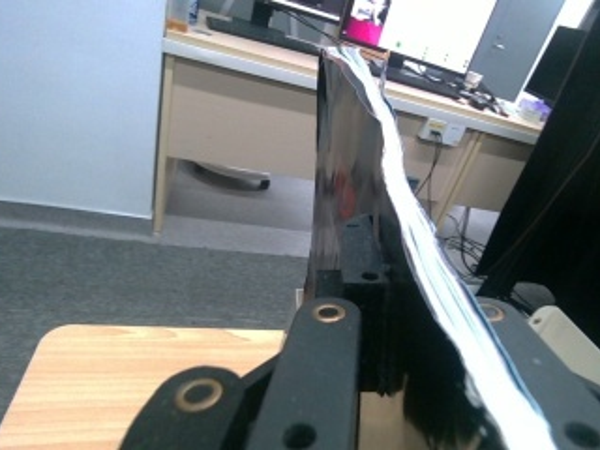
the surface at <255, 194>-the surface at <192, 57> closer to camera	the surface at <192, 57>
